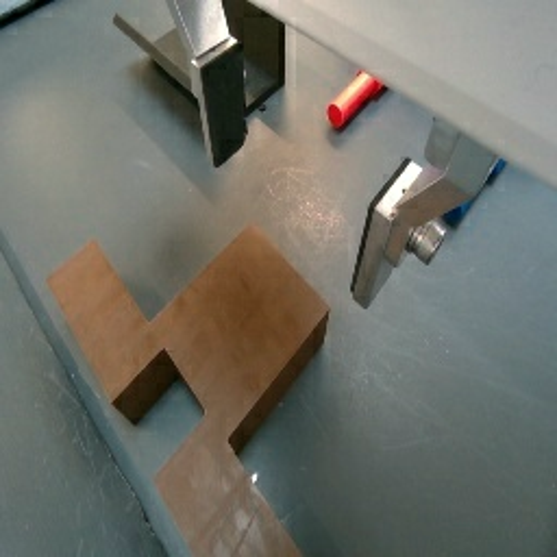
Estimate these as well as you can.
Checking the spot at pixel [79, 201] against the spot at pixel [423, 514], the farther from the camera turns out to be the spot at pixel [79, 201].
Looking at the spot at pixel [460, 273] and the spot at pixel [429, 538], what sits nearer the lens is the spot at pixel [429, 538].
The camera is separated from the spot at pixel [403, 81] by 7.1 cm.
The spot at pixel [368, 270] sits 12.7 cm from the camera.
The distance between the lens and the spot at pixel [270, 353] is 16.3 cm.
